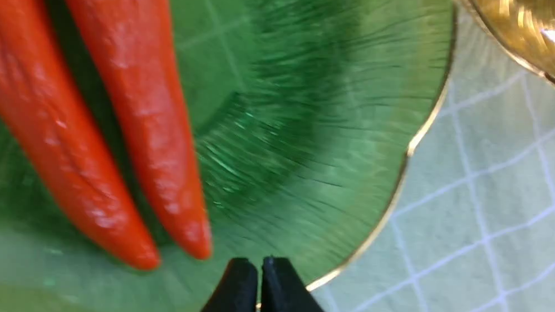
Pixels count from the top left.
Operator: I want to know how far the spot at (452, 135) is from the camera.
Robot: Looks like 26.2 cm.
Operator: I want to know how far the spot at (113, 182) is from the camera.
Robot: Looks like 18.8 cm.
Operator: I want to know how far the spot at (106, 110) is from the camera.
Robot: Looks like 20.1 cm.
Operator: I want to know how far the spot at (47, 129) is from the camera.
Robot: Looks like 17.0 cm.
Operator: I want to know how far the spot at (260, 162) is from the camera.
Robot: Looks like 23.0 cm.
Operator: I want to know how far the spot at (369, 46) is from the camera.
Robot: Looks like 22.6 cm.
